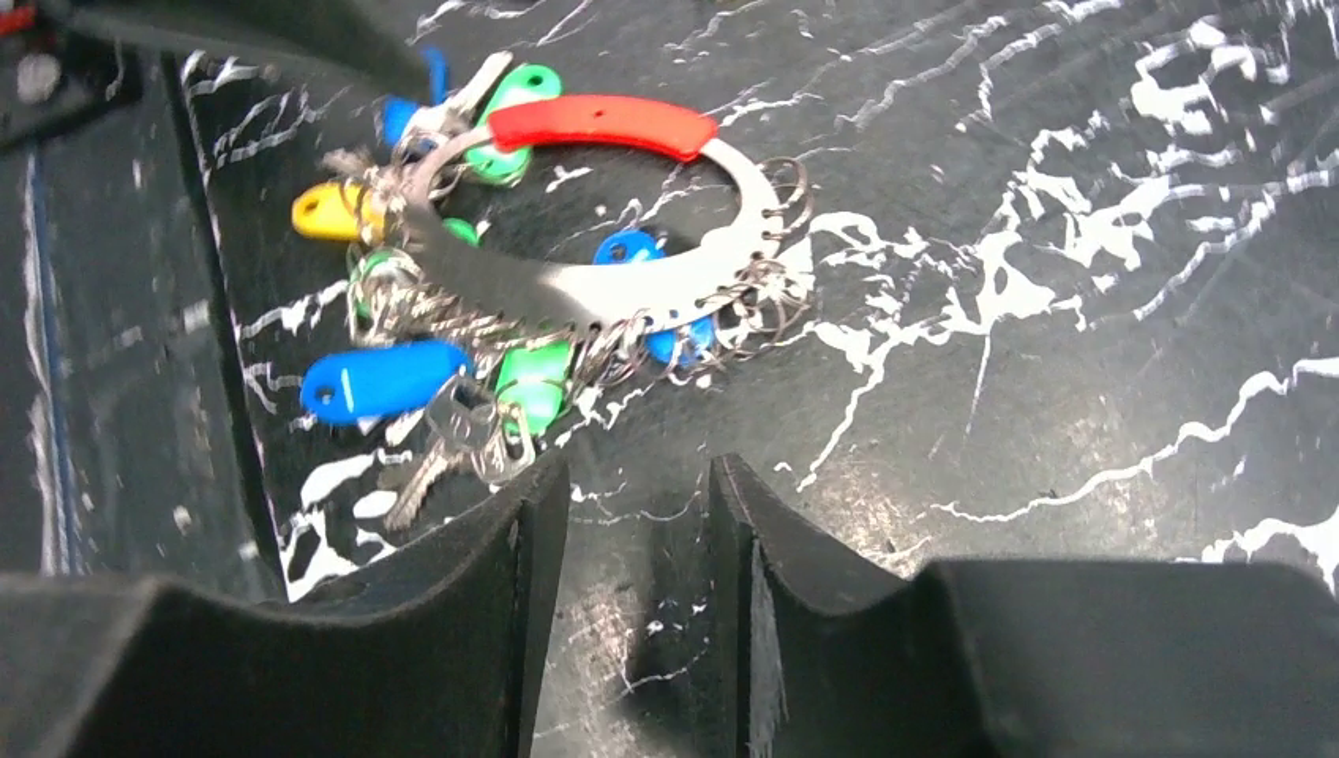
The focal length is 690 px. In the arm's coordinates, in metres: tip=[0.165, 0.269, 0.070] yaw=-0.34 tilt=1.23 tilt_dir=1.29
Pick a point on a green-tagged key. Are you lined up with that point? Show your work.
Green-tagged key: pixel (532, 371)
Where the gripper would land if lowered straight down: (673, 510)
Offset right in the picture ≈ -0.043 m
Offset up in the picture ≈ 0.043 m
Picture right, in the arm's axes = (cos(yaw), sin(yaw)) = (cos(-0.34), sin(-0.34)) = (0.943, -0.333)
Picture up, in the arm's axes = (-sin(yaw), cos(yaw)) = (0.333, 0.943)
Move = offset right × picture right + offset up × picture up = -0.043 × (0.943, -0.333) + 0.043 × (0.333, 0.943) = (-0.026, 0.055) m
Target = tip + move = (0.165, 0.269) + (-0.026, 0.055) = (0.139, 0.324) m
Length of the move = √((-0.026)² + 0.055²) = 0.061 m
Lined up (within 0.02 m)? 0.061 ≥ 0.02, so no
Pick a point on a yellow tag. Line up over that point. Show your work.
Yellow tag: pixel (322, 212)
Where the gripper would land if lowered straight down: (673, 510)
Offset right in the picture ≈ -0.126 m
Offset up in the picture ≈ 0.109 m
Picture right, in the arm's axes = (cos(yaw), sin(yaw)) = (cos(-0.34), sin(-0.34)) = (0.943, -0.333)
Picture up, in the arm's axes = (-sin(yaw), cos(yaw)) = (0.333, 0.943)
Move = offset right × picture right + offset up × picture up = -0.126 × (0.943, -0.333) + 0.109 × (0.333, 0.943) = (-0.083, 0.145) m
Target = tip + move = (0.165, 0.269) + (-0.083, 0.145) = (0.082, 0.414) m
Length of the move = √((-0.083)² + 0.145²) = 0.167 m
Lined up before the move (within 0.02 m)? 0.167 ≥ 0.02, so no
